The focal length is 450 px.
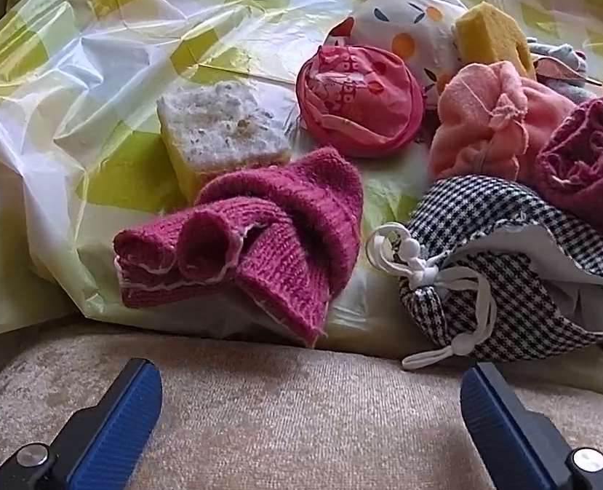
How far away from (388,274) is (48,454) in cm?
15.6

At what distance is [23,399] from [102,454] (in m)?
0.072

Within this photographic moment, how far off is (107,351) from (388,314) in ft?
0.373

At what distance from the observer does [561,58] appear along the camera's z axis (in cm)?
28.1

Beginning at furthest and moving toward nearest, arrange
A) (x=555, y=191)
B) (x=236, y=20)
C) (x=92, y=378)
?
(x=236, y=20)
(x=555, y=191)
(x=92, y=378)

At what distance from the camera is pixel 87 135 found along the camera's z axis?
0.201m

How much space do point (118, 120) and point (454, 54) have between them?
20.9 cm

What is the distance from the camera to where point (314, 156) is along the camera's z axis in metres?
0.179

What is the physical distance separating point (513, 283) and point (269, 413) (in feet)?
0.311

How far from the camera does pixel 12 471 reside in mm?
65

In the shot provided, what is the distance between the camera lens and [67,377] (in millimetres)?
138

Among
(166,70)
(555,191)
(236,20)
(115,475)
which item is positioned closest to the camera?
(115,475)

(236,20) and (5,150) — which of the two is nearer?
(5,150)

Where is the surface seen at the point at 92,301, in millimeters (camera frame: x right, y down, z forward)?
(-86, 23, 171)

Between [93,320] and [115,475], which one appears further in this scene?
[93,320]

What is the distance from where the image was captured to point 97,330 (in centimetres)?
17.0

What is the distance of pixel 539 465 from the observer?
72 mm

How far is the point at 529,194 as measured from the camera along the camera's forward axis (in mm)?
170

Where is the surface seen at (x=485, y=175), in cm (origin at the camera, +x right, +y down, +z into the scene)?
(8.8, -3.3, 20.0)

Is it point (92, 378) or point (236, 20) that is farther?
point (236, 20)

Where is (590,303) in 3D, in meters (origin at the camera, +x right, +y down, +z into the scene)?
(0.108, 0.022, 0.142)

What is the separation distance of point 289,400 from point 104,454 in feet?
0.223

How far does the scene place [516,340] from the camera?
0.152m
